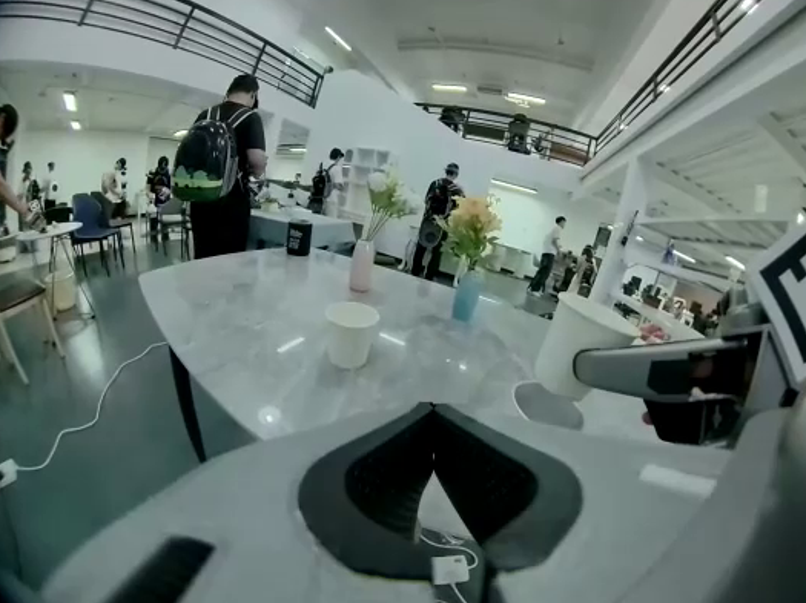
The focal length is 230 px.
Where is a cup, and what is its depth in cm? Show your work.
Position in the image: (353, 321)
Edge pixels: (329, 336), (373, 336)
Apparent span = 373 - 329 = 44 px
Physical span ~ 5.7 cm
Distance from the camera = focal length * physical span / apparent span = 230 * 5.7 / 44 = 29.8 cm
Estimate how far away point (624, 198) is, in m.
2.261
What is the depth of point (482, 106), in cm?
472.8
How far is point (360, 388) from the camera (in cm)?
27.1
